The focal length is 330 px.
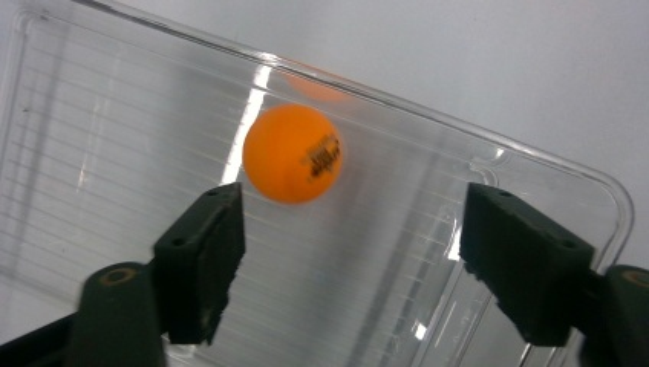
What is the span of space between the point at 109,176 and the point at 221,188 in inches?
4.76

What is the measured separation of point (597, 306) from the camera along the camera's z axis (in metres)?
0.06

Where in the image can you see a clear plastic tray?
(115, 115)

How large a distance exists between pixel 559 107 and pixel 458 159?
4.8 cm

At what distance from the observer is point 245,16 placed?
0.525 ft

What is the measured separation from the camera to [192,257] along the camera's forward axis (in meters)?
0.07

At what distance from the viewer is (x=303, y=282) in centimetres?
17.3

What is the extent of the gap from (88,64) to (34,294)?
140 millimetres

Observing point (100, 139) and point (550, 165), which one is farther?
point (100, 139)

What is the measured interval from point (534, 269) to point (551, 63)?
0.380 feet

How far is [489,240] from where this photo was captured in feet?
0.29

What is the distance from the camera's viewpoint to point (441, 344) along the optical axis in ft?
0.55

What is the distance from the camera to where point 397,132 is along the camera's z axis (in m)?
0.16

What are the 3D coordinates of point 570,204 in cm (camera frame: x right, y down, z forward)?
(11.3, 0.9, 15.1)

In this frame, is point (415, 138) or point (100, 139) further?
point (100, 139)

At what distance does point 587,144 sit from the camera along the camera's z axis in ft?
0.48

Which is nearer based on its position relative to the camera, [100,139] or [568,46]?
[568,46]

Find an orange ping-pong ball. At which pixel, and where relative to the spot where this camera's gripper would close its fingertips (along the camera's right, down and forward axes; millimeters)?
(293, 153), offset (-21, -19, 10)

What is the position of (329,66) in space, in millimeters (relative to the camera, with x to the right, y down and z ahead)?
(2, -56, 158)
